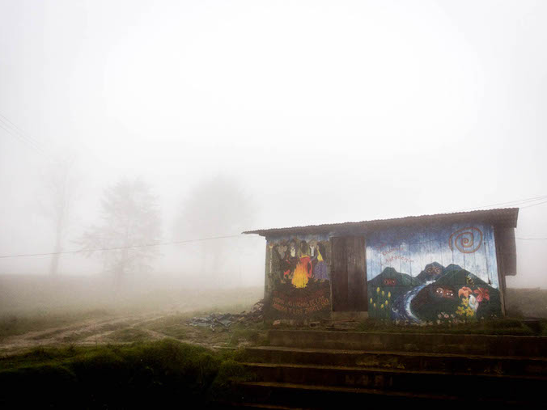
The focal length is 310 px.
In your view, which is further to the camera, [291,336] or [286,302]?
[286,302]

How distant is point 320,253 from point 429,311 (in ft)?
13.4

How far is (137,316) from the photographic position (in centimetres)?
1654

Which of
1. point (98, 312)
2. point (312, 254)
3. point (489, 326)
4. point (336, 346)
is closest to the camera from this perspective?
point (336, 346)

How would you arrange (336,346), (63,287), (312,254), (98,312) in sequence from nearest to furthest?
(336,346) < (312,254) < (98,312) < (63,287)

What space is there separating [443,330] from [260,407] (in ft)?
19.4

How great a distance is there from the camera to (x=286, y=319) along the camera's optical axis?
465 inches

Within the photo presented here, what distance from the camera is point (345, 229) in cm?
1149

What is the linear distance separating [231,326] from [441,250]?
27.0 feet

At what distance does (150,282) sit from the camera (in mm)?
31047

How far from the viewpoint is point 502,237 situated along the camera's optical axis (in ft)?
35.9

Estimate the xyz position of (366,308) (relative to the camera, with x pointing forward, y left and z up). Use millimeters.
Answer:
(10796, -3269, -3618)

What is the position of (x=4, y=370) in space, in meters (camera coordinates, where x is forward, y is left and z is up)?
(4.70, 3.87, -2.40)

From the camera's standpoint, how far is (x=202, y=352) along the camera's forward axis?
677 cm

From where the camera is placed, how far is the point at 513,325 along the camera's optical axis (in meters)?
8.24

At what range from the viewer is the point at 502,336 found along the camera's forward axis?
601 centimetres

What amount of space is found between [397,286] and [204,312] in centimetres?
1022

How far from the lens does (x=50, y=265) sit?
27.2 m

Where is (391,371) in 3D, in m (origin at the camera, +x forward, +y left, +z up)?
(5.44, -2.08, -2.94)

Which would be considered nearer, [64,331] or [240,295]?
[64,331]

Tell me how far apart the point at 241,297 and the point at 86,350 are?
19.2 meters

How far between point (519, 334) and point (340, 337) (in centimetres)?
450

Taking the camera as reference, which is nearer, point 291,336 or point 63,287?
point 291,336
